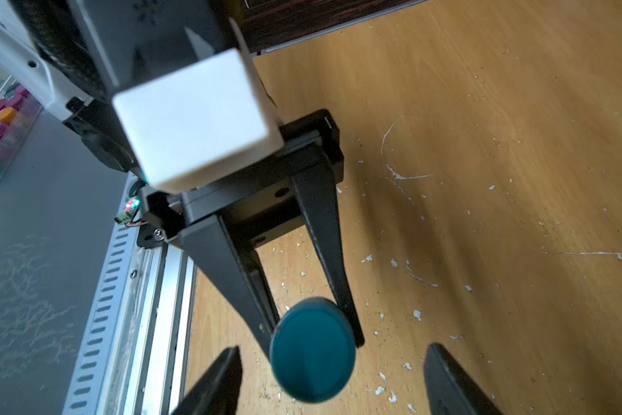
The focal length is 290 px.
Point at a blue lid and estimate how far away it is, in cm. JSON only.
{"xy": [312, 346], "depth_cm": 10.7}
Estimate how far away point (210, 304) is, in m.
0.326
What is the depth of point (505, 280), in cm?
26.8
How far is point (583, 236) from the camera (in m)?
0.271
